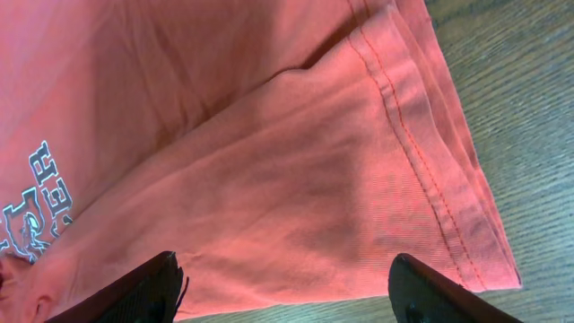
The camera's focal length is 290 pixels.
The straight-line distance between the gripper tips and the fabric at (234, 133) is 10.7 centimetres.
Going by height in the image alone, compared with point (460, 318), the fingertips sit higher.
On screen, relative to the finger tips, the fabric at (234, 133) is higher.
